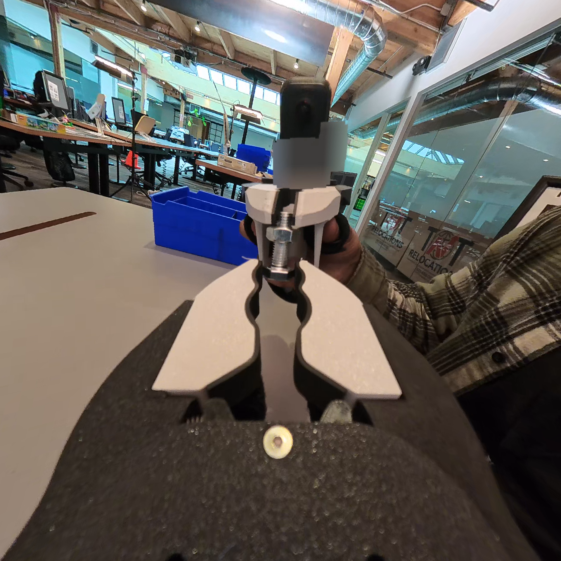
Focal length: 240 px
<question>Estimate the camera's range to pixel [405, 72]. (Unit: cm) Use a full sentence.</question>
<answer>From the viewpoint of this photo, pixel [405, 72] is 377 centimetres away.</answer>
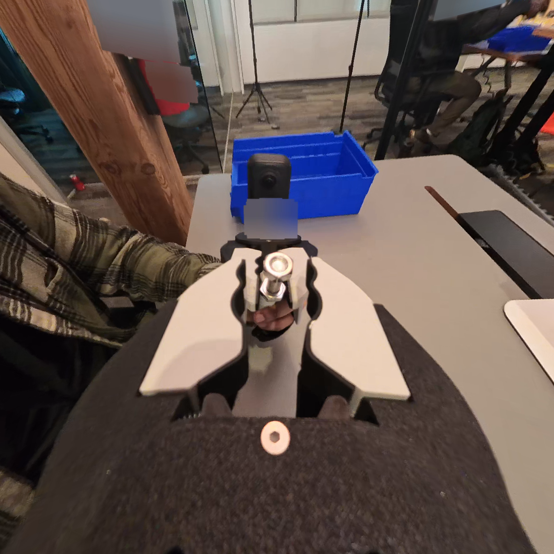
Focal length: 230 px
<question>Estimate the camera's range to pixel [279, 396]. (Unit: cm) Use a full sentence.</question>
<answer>From the viewpoint of this photo, pixel [279, 396] is 30 centimetres away.</answer>
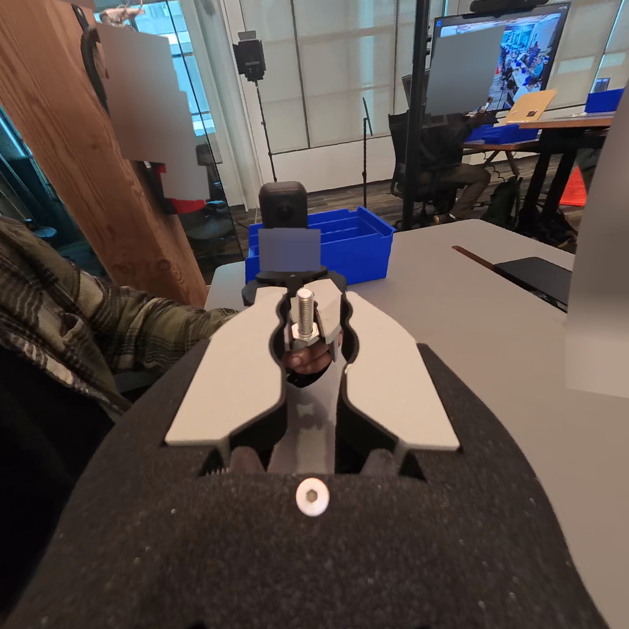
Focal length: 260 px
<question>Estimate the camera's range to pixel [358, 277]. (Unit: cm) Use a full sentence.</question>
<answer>From the viewpoint of this photo, pixel [358, 277] is 54 centimetres away.</answer>
